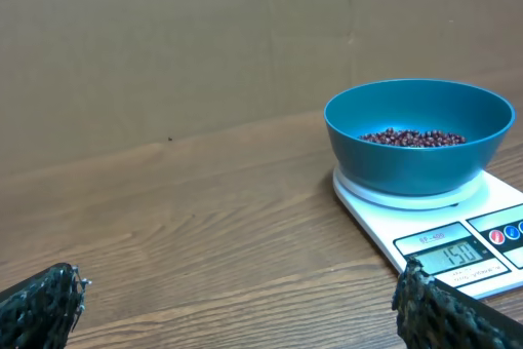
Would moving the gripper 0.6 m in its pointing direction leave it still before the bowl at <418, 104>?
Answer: nope
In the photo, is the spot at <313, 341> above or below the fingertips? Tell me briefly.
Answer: In the photo, the spot at <313, 341> is below the fingertips.
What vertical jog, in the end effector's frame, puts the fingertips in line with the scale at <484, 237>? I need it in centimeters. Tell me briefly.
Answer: You'd move 10.6 cm down.
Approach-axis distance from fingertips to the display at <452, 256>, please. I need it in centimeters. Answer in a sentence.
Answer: Depth-wise, along the approach, the display at <452, 256> lies in front of the fingers by 14.1 cm.
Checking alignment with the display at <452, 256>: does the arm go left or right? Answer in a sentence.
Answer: To line up with the display at <452, 256>, the gripper must shift right.
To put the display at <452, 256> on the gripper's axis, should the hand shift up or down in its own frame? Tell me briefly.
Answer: It's down in the gripper's frame.
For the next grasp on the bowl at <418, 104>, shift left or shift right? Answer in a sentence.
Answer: From the hand's current position, the bowl at <418, 104> is to the right.
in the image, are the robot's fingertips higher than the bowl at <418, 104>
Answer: Nope.
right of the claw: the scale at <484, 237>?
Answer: yep
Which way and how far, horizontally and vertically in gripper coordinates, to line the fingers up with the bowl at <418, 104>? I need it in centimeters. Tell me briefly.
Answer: The gripper should go 21.0 cm right and 3.5 cm down.
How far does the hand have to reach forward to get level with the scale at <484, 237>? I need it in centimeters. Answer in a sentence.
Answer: Depth-wise, along the approach, the scale at <484, 237> lies in front of the fingers by 15.5 cm.
